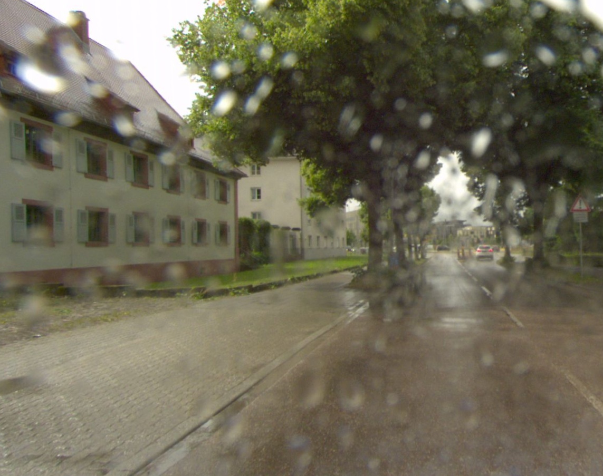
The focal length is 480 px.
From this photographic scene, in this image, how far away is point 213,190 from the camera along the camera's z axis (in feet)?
115

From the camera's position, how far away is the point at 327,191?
25.5 meters

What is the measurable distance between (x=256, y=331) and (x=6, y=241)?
1397 centimetres

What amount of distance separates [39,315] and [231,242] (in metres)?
24.9

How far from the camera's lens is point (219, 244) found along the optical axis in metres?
35.6

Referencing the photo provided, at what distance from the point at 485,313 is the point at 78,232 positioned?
18.6 metres

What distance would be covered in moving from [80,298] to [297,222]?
41061 mm

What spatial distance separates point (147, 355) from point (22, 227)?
1504cm

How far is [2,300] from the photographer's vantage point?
594 inches

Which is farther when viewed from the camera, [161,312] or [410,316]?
[161,312]

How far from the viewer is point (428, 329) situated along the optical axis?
28.5 ft

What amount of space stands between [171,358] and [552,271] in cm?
1911

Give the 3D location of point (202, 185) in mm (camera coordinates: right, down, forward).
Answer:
(-5650, -3358, 33918)

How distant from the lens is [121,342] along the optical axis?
29.9ft

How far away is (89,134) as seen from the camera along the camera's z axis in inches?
956

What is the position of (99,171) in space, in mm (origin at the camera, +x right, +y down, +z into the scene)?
(-8387, -2992, 25132)

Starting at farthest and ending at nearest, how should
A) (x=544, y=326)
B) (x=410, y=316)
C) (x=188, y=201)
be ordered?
(x=188, y=201) → (x=410, y=316) → (x=544, y=326)

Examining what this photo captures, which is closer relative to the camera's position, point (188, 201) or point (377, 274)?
point (377, 274)

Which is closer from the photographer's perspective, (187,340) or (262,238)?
(187,340)

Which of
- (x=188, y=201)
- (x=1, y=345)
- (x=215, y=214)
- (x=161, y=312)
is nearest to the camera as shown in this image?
(x=1, y=345)

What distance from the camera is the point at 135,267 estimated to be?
26861 millimetres

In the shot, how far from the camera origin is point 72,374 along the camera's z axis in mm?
7230

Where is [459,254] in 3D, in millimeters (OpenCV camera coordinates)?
(17022, 1824, 48662)
